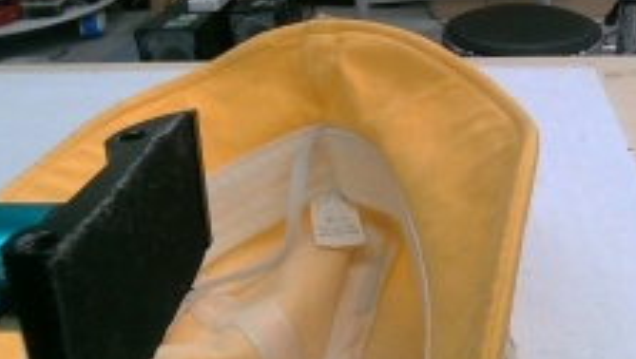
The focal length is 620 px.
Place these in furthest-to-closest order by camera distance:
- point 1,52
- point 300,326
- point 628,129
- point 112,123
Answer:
point 1,52 > point 628,129 > point 112,123 > point 300,326

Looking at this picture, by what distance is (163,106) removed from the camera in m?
0.252

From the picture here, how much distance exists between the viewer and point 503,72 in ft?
1.436

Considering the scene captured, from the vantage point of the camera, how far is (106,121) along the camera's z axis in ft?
0.799

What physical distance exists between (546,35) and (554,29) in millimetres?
32

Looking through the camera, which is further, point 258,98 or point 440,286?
point 258,98

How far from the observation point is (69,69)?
543mm

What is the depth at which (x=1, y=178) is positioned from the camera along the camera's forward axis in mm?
389

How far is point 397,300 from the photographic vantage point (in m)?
0.232

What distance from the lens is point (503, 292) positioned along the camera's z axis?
10.5 centimetres

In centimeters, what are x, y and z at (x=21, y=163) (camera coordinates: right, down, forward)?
(-18.1, -1.1, 40.4)

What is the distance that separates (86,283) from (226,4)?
184.1cm

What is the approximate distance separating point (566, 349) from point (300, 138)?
12.3 centimetres

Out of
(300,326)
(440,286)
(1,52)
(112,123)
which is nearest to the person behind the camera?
(440,286)

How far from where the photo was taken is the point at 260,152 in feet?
0.810

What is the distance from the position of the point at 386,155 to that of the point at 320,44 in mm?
57

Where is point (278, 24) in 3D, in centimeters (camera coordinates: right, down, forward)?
(-11.7, -46.5, 184.0)

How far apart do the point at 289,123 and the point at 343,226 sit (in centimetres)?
4.5

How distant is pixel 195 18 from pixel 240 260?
1.577m

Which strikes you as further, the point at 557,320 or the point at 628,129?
the point at 628,129

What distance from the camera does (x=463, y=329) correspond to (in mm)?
117

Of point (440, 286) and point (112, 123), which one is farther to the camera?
point (112, 123)

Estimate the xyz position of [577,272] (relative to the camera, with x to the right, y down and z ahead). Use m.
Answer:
(0.106, 0.038, 0.247)
